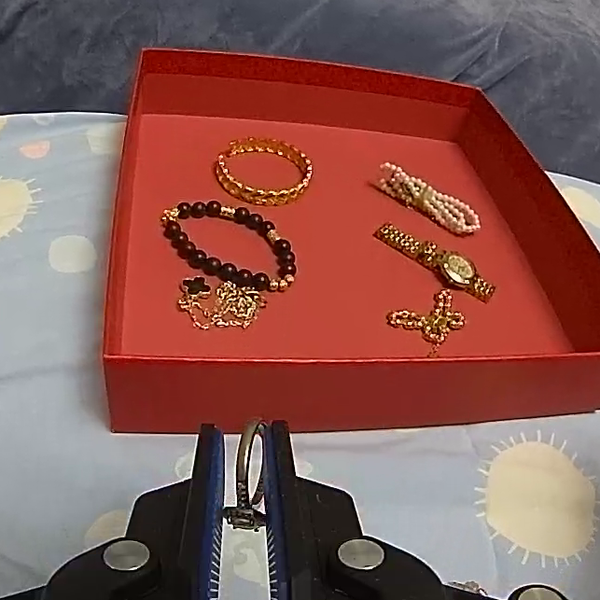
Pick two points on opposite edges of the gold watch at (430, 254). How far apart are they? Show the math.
True size ≈ 7.0 cm
Edge pixels: (388, 225), (491, 297)
Size in pixels = √((491 - 388)² + (297 - 225)²) = 126 px
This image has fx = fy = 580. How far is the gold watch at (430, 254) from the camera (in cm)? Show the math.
Distance from the camera = focal length · true size / size in pixels = 580 · 7.0 / 126 = 32.2 cm
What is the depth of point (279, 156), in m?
0.356
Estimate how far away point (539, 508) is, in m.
0.216
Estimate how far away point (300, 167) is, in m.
0.349
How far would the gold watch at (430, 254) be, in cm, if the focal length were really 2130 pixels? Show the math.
Distance from the camera = focal length · true size / size in pixels = 2130 · 7.0 / 126 = 118.3 cm
